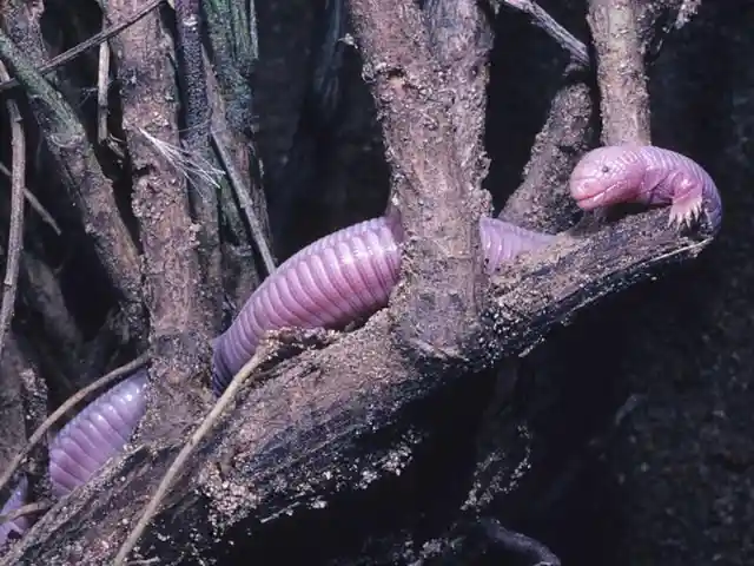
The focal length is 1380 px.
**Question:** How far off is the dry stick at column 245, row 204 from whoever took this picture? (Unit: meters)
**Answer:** 0.129m

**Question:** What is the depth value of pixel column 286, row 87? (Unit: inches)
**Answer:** 6.4in

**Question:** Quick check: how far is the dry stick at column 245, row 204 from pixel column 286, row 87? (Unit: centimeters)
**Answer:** 3.8cm

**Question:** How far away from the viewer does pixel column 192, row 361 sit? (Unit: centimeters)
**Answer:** 11.4cm

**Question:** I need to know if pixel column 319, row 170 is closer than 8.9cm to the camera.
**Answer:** no

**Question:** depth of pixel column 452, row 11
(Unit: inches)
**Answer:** 4.9in

